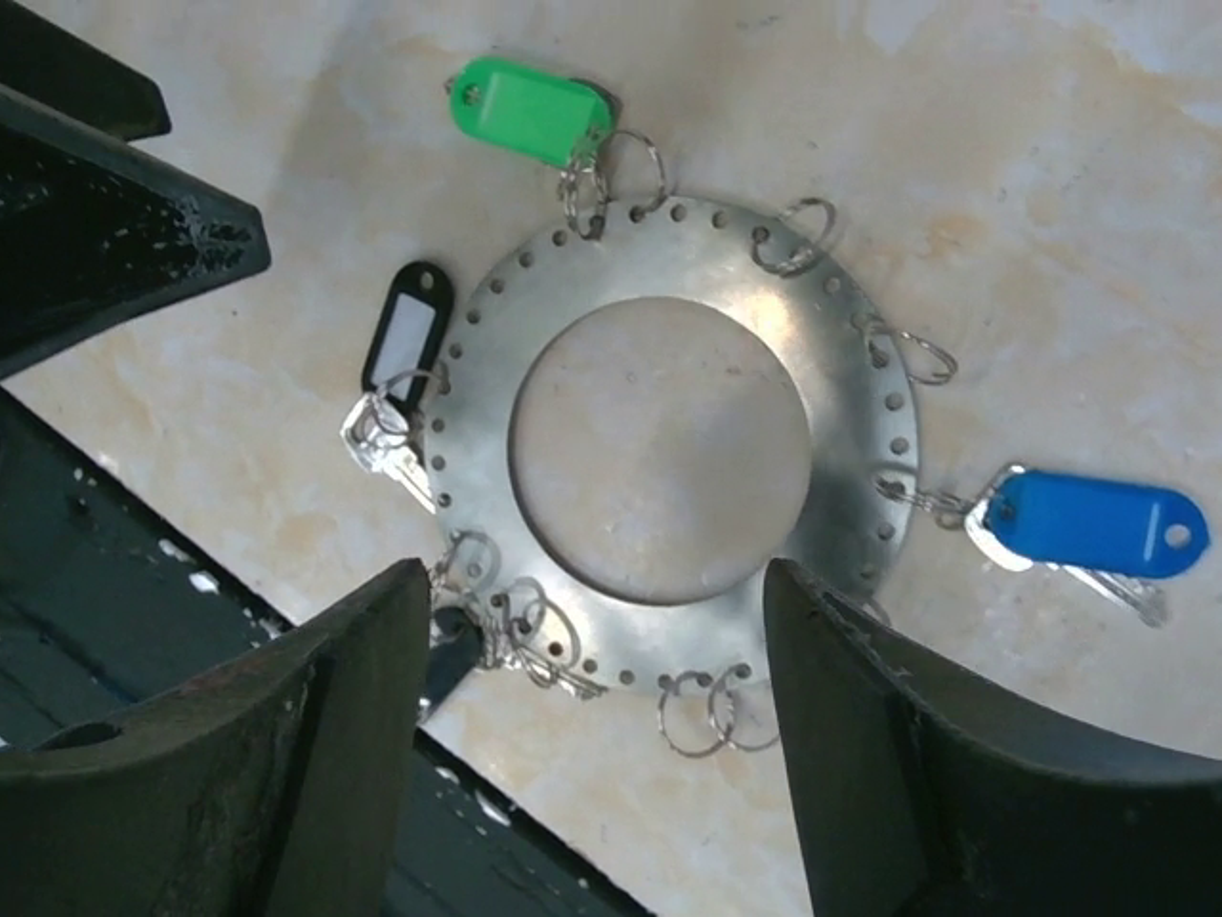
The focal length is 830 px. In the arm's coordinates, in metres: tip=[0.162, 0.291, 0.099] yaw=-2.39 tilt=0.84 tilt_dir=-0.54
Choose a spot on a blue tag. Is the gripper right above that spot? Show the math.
Blue tag: pixel (1093, 524)
Going straight down, the gripper lands at: (692, 515)
Offset right in the image ≈ 0.100 m
Offset up in the image ≈ 0.003 m
Image right, in the arm's axes = (cos(yaw), sin(yaw)) = (cos(-2.39), sin(-2.39)) = (-0.731, -0.683)
Image up, in the arm's axes = (-sin(yaw), cos(yaw)) = (0.683, -0.731)
Move = offset right * image right + offset up * image up = 0.100 * (-0.731, -0.683) + 0.003 * (0.683, -0.731) = (-0.071, -0.070) m
Target = tip + move = (0.162, 0.291) + (-0.071, -0.070) = (0.091, 0.221) m
Length of the move = sqrt((-0.071)^2 + (-0.070)^2) = 0.100 m
Lined up (within 0.02 m)? 0.100 >= 0.02, so no
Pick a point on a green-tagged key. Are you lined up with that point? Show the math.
Green-tagged key: pixel (526, 109)
Going straight down, the gripper lands at: (692, 515)
Offset right in the image ≈ -0.045 m
Offset up in the image ≈ 0.111 m
Image right, in the arm's axes = (cos(yaw), sin(yaw)) = (cos(-2.39), sin(-2.39)) = (-0.731, -0.683)
Image up, in the arm's axes = (-sin(yaw), cos(yaw)) = (0.683, -0.731)
Move = offset right * image right + offset up * image up = -0.045 * (-0.731, -0.683) + 0.111 * (0.683, -0.731) = (0.109, -0.050) m
Target = tip + move = (0.162, 0.291) + (0.109, -0.050) = (0.271, 0.241) m
Length of the move = sqrt(0.109^2 + (-0.050)^2) = 0.120 m
Lined up (within 0.02 m)? 0.120 >= 0.02, so no
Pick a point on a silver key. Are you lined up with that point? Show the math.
Silver key: pixel (1127, 591)
Going straight down, the gripper lands at: (692, 515)
Offset right in the image ≈ 0.110 m
Offset up in the image ≈ -0.014 m
Image right, in the arm's axes = (cos(yaw), sin(yaw)) = (cos(-2.39), sin(-2.39)) = (-0.731, -0.683)
Image up, in the arm's axes = (-sin(yaw), cos(yaw)) = (0.683, -0.731)
Move = offset right * image right + offset up * image up = 0.110 * (-0.731, -0.683) + (-0.014) * (0.683, -0.731) = (-0.090, -0.065) m
Target = tip + move = (0.162, 0.291) + (-0.090, -0.065) = (0.072, 0.226) m
Length of the move = sqrt((-0.090)^2 + (-0.065)^2) = 0.111 m
Lined up (within 0.02 m)? 0.111 >= 0.02, so no
